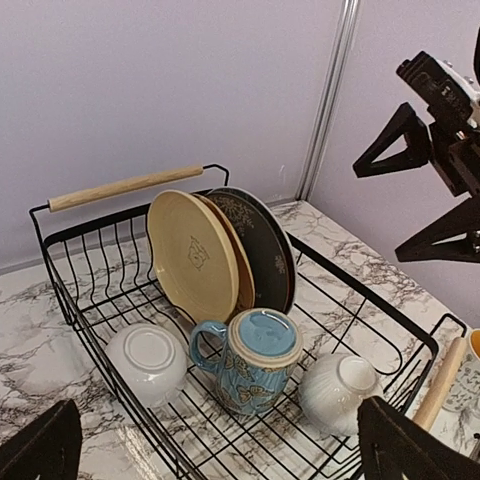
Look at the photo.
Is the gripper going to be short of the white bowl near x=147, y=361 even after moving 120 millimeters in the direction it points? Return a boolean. True
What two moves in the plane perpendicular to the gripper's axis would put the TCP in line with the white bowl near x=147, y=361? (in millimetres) 80 millimeters left and 179 millimeters down
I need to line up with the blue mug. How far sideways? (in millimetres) 43 millimeters right
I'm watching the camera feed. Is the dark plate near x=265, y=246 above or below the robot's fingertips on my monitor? Above
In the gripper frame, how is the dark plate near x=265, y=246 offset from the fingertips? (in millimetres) 59 millimeters right, 82 millimeters down and 318 millimeters forward
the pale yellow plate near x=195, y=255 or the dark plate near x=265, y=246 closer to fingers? The dark plate
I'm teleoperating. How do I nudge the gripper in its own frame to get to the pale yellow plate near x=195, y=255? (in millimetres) 32 millimeters left, 117 millimeters down and 365 millimeters forward
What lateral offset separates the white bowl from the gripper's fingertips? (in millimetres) 80 millimeters left
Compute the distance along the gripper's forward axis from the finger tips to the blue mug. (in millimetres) Roughly 185 millimeters
